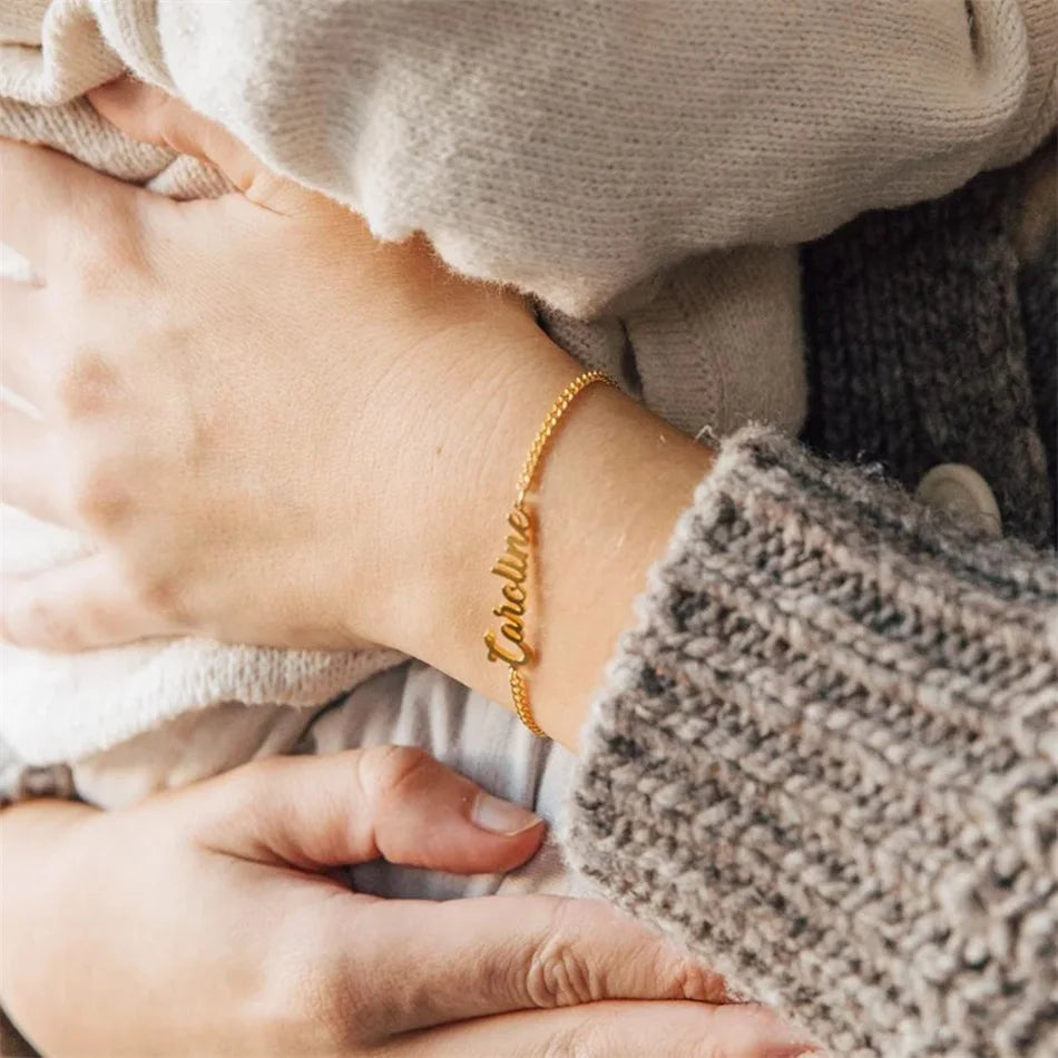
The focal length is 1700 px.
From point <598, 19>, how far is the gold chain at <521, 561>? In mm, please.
86

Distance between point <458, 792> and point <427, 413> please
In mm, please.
72

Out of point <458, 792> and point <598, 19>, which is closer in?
point <598, 19>

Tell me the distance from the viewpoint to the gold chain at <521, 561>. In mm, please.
280

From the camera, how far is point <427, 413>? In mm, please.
290

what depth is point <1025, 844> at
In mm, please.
229

